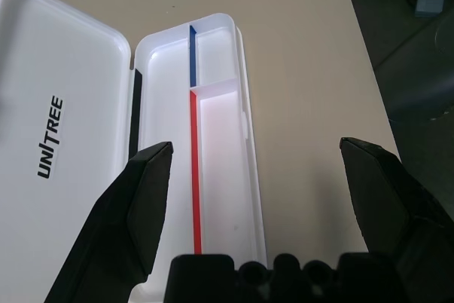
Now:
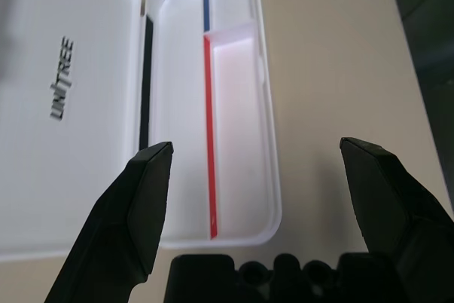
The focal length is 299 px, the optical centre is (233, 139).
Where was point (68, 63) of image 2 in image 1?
[57, 121]
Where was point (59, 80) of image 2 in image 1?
[47, 138]
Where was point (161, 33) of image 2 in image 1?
[149, 85]
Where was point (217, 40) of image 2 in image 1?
[203, 93]
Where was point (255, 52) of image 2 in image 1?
[239, 105]
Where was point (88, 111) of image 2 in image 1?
[75, 167]
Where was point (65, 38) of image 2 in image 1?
[55, 97]
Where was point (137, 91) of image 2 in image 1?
[125, 143]
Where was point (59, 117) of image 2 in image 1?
[46, 176]
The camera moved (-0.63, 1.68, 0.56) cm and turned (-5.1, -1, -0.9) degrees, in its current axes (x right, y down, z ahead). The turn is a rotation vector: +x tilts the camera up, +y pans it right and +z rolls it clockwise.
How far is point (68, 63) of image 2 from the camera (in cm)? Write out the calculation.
Same point in image 1: (57, 121)
Lens distortion: small
Without the rotation = (57, 121) rotated by (5.1, 1, 0.9) degrees = (63, 92)
Disparity in y = 92 − 63 = 29 px
Pixels from centre = 92 − 139 = -47 px
Depth = (focal length × move down − pixels from centre × move ahead) / disparity = (299 × 1.68 − (-47) × 0.56) / 29 = (502.32 − (-26.32)) / 29 = 528.64 / 29 = 18.2 cm
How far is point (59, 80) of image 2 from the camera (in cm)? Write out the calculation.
Same point in image 1: (47, 138)
Lens distortion: small
Without the rotation = (47, 138) rotated by (5.1, 1, 0.9) degrees = (54, 109)
Disparity in y = 109 − 80 = 29 px
Pixels from centre = 109 − 139 = -30 px
Depth = (focal length × move down − pixels from centre × move ahead) / disparity = (299 × 1.68 − (-30) × 0.56) / 29 = (502.32 − (-16.8)) / 29 = 519.12 / 29 = 17.9 cm
